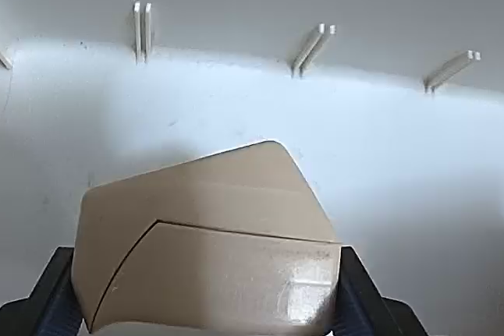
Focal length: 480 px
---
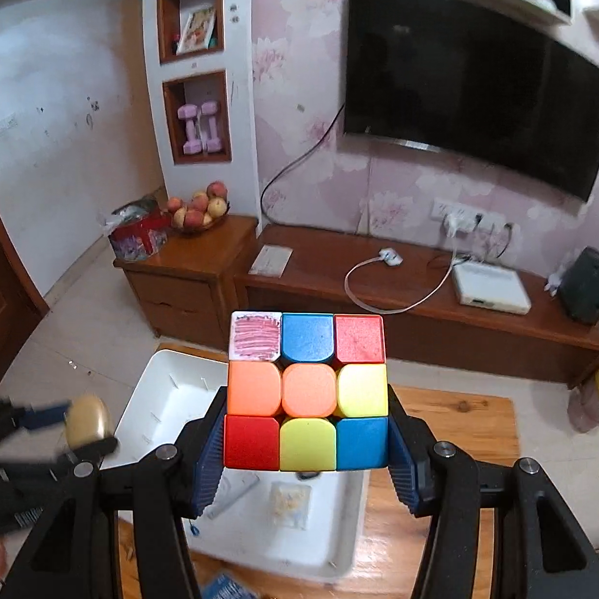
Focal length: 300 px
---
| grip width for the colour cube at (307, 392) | 5.6 centimeters |
